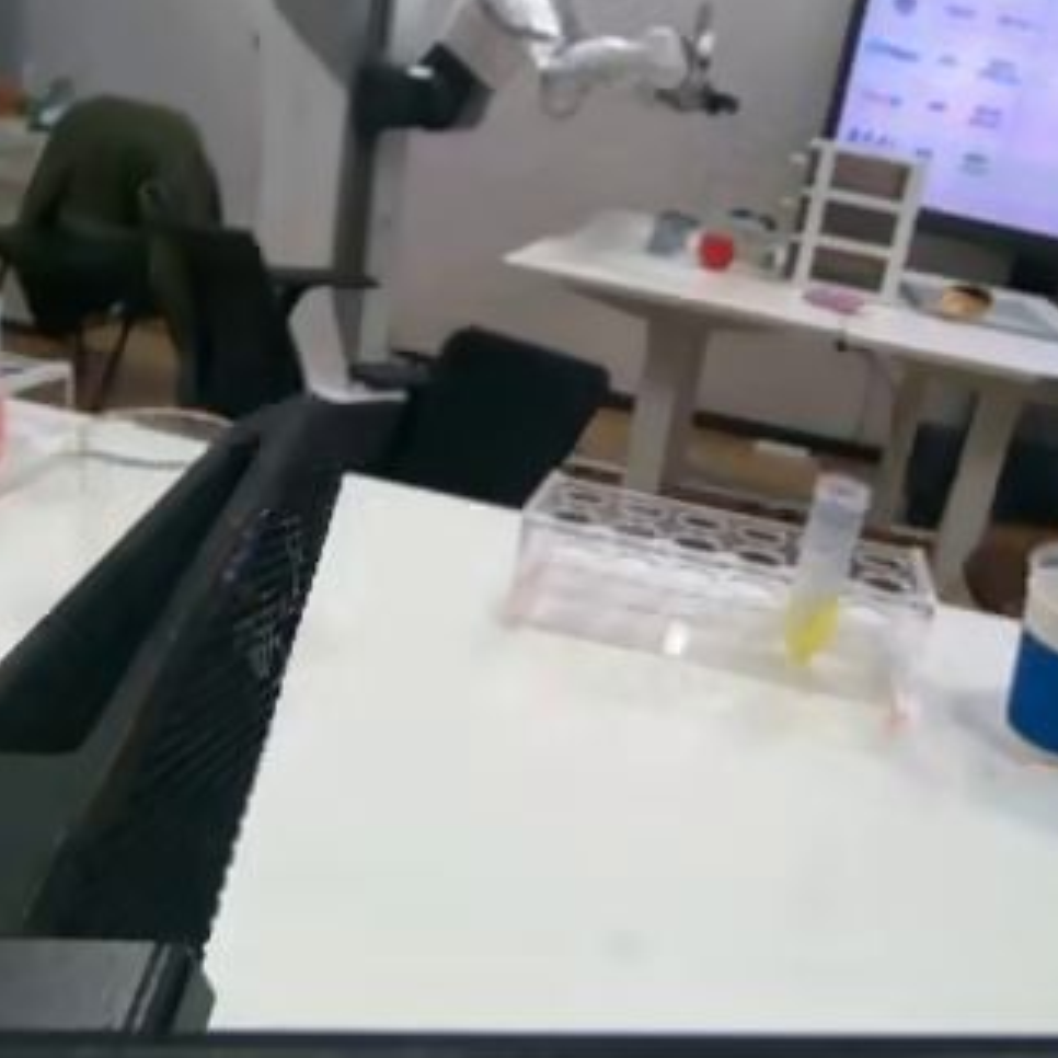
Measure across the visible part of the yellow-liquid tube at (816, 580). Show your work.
Actual span ≈ 10.9 cm
Opposite edges: (795, 658), (846, 478)
Span in the image = √((846 - 795)² + (658 - 478)²) = 187 px
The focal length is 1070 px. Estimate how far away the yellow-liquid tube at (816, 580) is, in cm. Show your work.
Distance = focal length · actual span / span in the image = 1070 · 10.9 / 187 = 62.4 cm
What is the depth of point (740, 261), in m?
2.293
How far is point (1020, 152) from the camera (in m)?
2.906
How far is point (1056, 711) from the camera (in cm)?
58.3
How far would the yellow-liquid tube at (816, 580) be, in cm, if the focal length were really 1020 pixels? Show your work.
Distance = focal length · actual span / span in the image = 1020 · 10.9 / 187 = 59.5 cm
